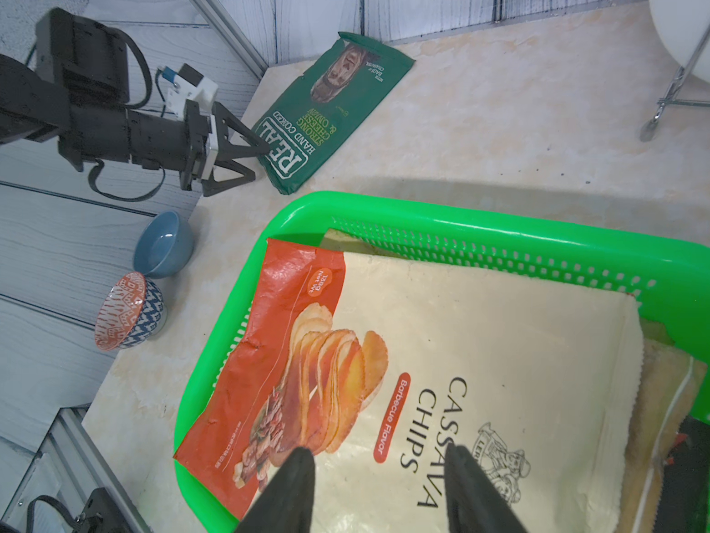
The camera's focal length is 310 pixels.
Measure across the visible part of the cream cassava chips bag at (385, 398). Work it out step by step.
Real size: about 29.7 cm
Edges: (220, 375), (628, 432)
Apparent size = sqrt((628 - 220)^2 + (432 - 375)^2) = 412 px
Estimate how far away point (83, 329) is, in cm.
52.1
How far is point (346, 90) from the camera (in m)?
0.472
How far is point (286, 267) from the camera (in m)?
0.280
